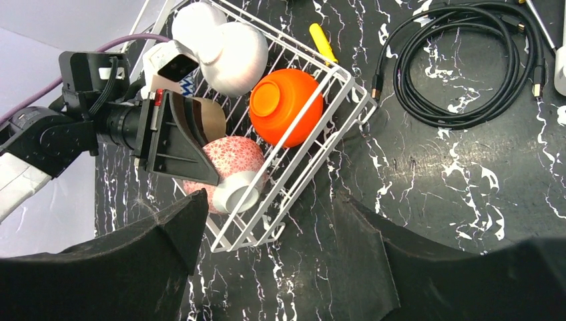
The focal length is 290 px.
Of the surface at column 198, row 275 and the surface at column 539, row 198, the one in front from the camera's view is the surface at column 539, row 198.
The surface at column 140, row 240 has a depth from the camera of 3.3 inches.
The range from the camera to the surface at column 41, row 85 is 30.1 inches.
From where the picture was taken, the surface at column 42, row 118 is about 12.0 inches away.
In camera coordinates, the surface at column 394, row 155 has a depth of 14.8 inches.
